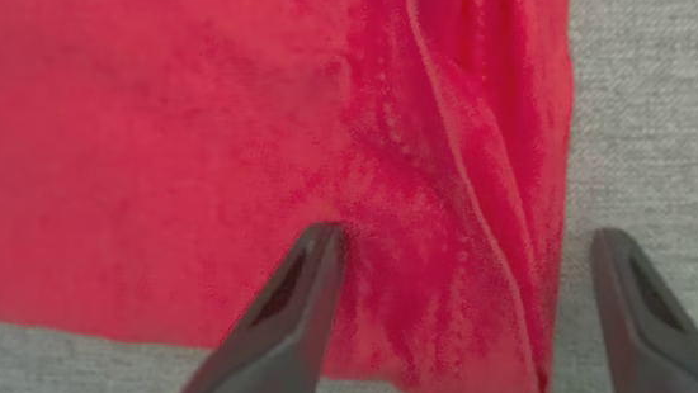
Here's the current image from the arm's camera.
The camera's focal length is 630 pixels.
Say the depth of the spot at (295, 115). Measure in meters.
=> 0.115 meters.
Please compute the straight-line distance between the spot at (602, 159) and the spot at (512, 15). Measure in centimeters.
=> 2.9 centimeters.
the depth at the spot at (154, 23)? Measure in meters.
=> 0.123 meters.
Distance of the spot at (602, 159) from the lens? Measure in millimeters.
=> 100 millimeters.
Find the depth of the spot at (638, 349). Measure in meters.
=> 0.075 meters.
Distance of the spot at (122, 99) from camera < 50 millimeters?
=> No.
